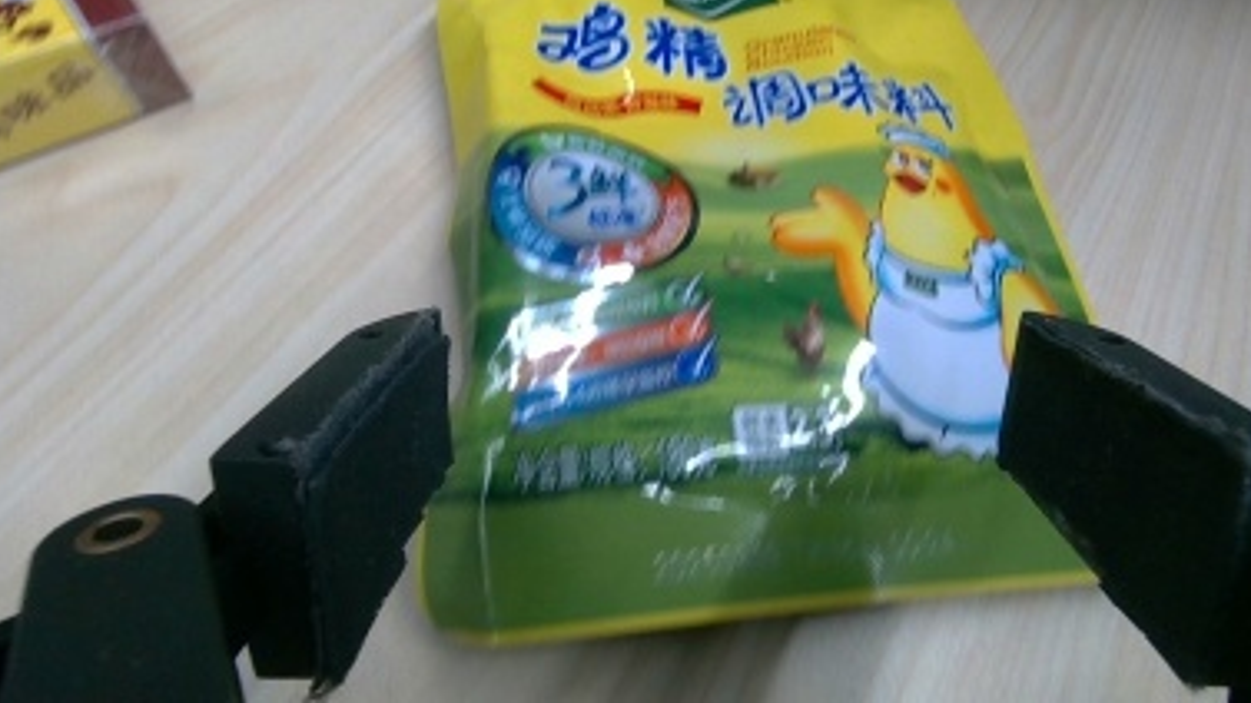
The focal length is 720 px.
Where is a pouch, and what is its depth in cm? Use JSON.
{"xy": [741, 290], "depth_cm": 13.3}
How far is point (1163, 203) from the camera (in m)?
0.192
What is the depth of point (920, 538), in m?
0.125
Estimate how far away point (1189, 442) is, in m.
0.066
